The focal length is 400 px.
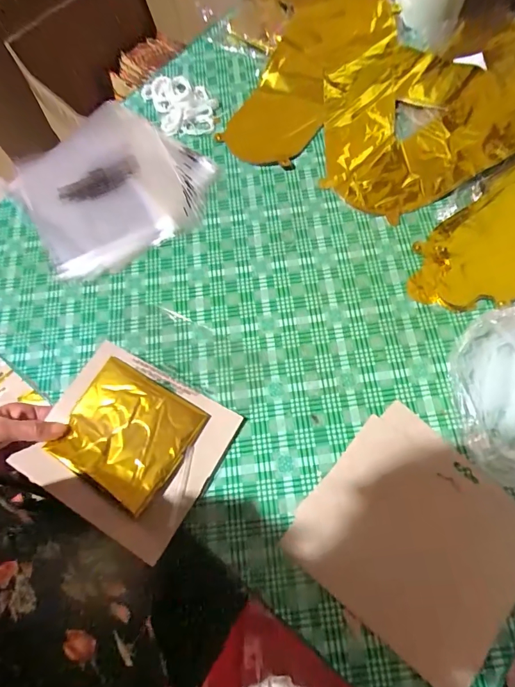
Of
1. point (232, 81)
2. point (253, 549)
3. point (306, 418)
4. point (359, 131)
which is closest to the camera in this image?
point (253, 549)

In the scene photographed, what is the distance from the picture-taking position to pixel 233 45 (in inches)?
25.27

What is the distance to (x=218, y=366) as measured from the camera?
1.500ft

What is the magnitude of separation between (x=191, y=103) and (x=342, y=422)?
0.506 meters

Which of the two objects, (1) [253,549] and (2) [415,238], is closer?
(1) [253,549]

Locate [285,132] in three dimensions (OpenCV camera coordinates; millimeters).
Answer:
(40, -301, 568)

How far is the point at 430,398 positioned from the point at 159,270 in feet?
1.175

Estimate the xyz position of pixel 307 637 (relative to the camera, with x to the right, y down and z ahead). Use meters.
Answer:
(0.044, 0.263, 0.352)

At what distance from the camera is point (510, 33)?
0.555 metres

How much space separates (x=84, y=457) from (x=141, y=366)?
112 millimetres

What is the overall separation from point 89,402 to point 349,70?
58.3 centimetres

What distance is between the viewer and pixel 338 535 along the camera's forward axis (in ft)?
1.260

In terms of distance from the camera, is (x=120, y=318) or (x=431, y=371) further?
(x=120, y=318)

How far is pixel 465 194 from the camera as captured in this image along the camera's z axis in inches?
19.86

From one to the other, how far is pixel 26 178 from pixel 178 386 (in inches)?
14.54

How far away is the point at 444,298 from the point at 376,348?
10.3 centimetres

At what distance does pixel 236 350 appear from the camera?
464 mm

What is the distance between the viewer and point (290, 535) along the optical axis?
38.6 centimetres

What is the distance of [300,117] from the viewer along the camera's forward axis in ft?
1.820

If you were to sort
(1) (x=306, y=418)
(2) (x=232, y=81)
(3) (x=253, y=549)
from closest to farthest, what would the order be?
(3) (x=253, y=549)
(1) (x=306, y=418)
(2) (x=232, y=81)

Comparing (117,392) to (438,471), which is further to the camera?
(117,392)

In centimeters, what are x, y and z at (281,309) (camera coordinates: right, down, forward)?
(2.9, -4.0, 47.9)

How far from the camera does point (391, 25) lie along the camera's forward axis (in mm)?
568
